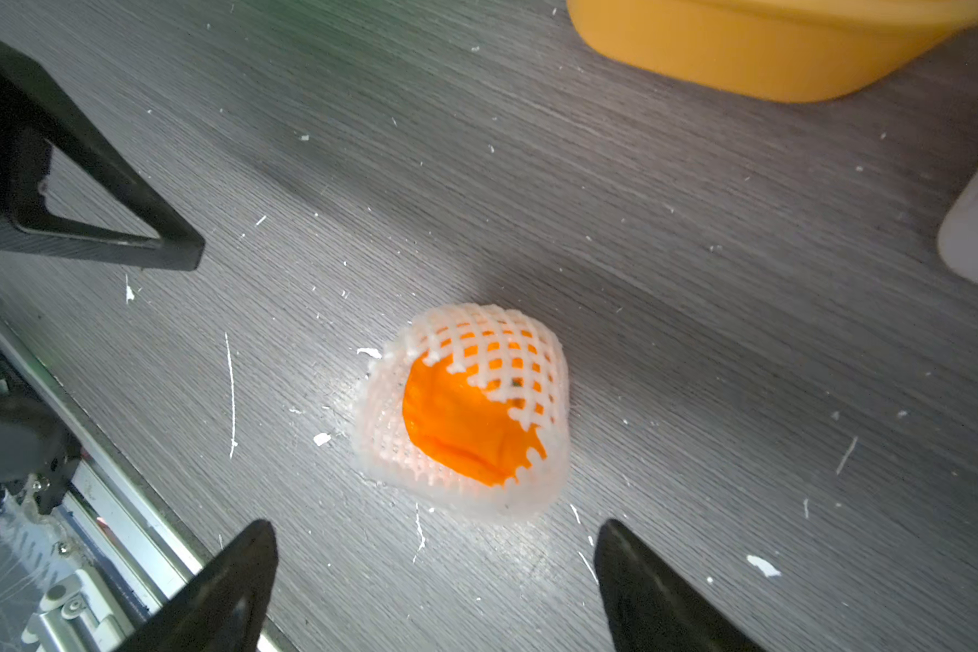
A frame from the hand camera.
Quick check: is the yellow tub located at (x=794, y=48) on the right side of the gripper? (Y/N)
Y.
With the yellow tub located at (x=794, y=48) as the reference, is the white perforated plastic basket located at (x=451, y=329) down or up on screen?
down
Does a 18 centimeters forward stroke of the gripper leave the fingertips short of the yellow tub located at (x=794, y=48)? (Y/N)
N.
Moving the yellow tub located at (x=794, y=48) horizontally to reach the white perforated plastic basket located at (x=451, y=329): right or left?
left
